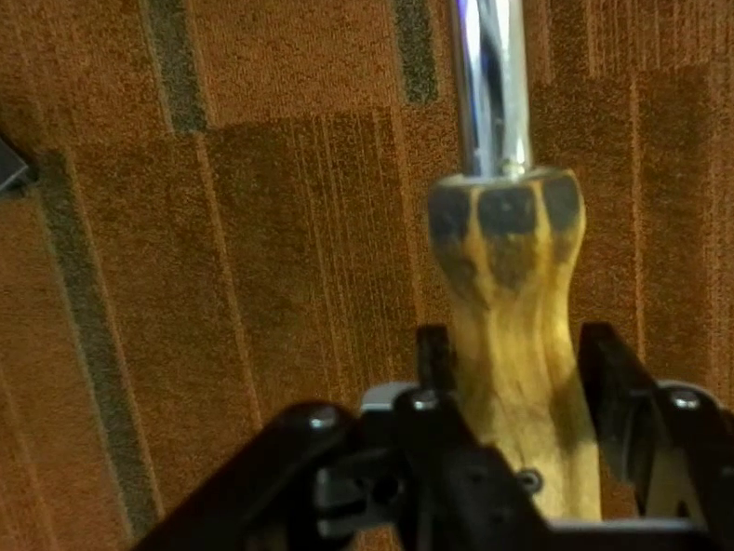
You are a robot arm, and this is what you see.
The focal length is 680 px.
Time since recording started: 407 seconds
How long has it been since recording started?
407 seconds
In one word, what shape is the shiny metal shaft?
Cylindrical
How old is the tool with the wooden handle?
I can't tell its age from the photo.
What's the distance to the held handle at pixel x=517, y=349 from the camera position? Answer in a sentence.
Measured from the camera, the held handle at pixel x=517, y=349 is 0.134 m away.
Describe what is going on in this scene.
A black gripper is around a worn wooden handle with a shiny metal shaft extending from it. Below is a brown and orange carpet with stripes and darker greenish-grey bands. A small part of a dark object shows at the left edge.
